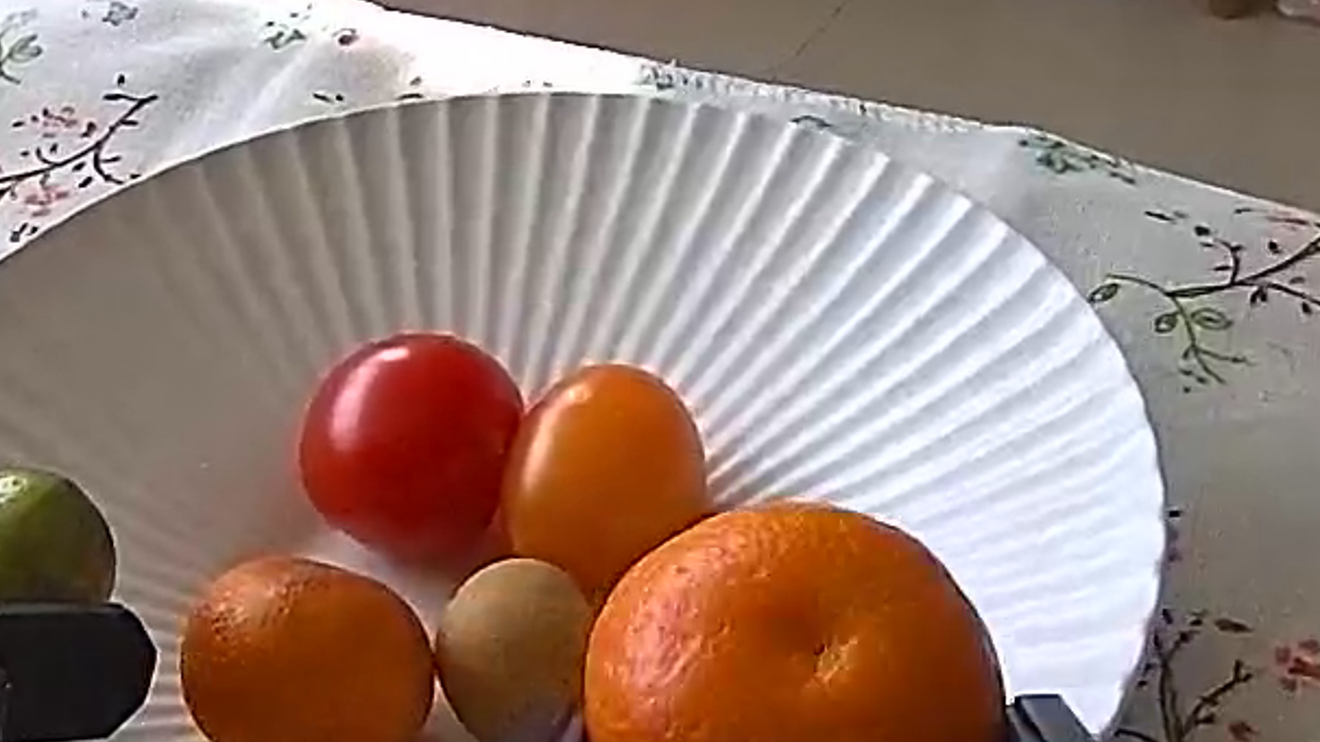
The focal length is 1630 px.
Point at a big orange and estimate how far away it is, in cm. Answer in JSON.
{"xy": [786, 679], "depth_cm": 12.7}
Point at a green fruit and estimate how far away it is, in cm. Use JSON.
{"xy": [22, 542], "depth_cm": 19.4}
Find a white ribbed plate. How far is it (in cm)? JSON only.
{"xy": [860, 334], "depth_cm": 27.1}
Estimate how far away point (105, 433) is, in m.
0.261
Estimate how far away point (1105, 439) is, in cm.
23.2
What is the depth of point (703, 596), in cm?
13.2
